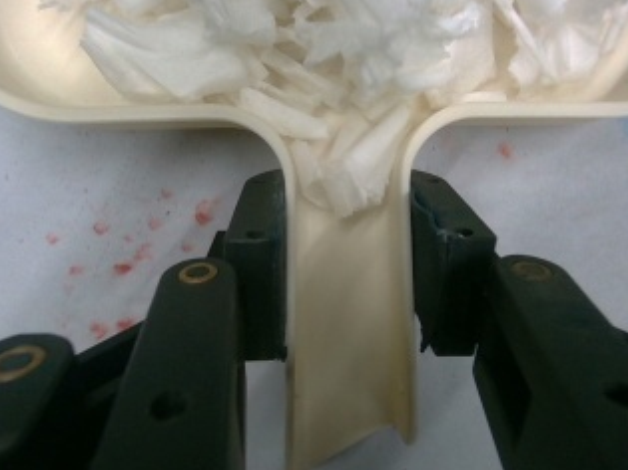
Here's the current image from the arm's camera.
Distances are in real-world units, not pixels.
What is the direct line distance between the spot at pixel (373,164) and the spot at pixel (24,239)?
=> ~0.088 metres.
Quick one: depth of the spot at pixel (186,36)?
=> ~0.093 metres.
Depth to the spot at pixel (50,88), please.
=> ~0.099 metres.
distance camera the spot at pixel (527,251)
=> ~0.108 metres.
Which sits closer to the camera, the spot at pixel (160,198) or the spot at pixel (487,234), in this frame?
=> The spot at pixel (487,234).
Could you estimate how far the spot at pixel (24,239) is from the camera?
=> ~0.108 metres.
